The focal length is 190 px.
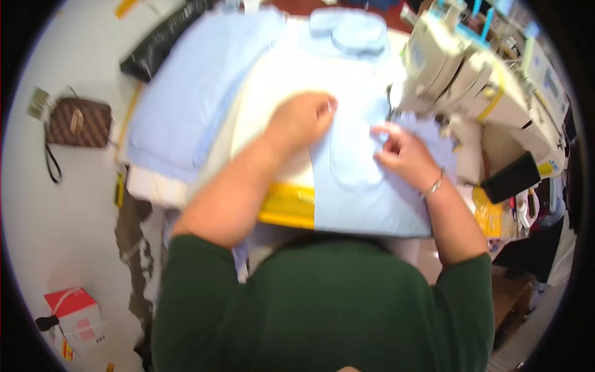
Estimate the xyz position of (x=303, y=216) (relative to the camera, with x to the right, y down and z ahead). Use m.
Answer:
(0.017, 0.051, 0.303)

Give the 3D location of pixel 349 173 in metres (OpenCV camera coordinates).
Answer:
(0.094, -0.019, 0.305)

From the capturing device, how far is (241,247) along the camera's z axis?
57.8cm

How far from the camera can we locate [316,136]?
0.260 m

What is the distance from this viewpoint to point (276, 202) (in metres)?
0.320

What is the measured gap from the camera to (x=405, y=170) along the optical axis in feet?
0.785

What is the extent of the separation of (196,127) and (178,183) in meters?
0.114

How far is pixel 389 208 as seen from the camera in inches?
11.46

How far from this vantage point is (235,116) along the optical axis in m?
0.340

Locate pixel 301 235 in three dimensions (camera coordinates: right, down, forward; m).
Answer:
(0.020, 0.111, 0.408)

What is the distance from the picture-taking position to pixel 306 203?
0.305 metres

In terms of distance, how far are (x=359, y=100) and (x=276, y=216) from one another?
10.53 inches

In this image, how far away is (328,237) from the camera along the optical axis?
15.57 inches

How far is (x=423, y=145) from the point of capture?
0.230 metres
